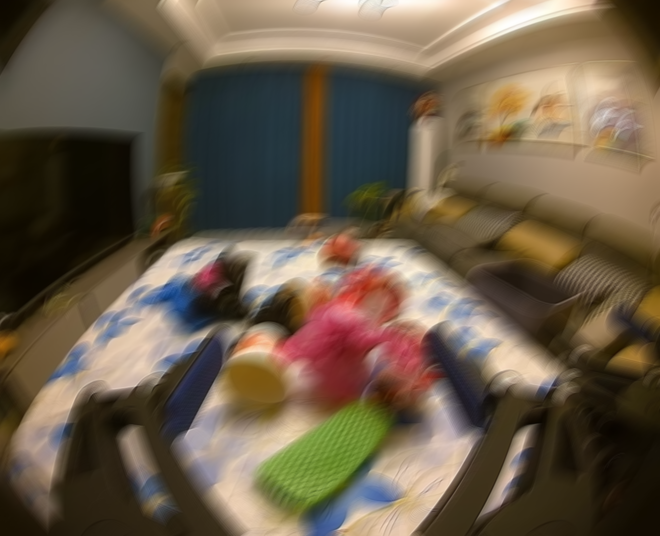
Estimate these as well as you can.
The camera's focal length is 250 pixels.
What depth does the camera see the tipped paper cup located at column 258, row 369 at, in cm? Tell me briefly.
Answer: 22.9cm or so.
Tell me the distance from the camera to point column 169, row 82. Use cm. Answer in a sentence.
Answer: The camera is 205.6cm from point column 169, row 82.
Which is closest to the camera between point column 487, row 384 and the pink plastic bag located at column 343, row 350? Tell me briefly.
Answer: Going with point column 487, row 384.
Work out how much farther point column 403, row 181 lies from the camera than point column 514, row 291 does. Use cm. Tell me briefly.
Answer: 304.4cm, approximately.
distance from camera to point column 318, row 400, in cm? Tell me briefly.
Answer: About 26.1cm.
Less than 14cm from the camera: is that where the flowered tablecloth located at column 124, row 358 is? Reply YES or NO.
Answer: NO
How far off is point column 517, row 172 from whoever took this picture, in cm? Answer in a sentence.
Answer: The camera is 190.5cm from point column 517, row 172.
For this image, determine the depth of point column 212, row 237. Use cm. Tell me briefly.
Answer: 323.7cm, roughly.
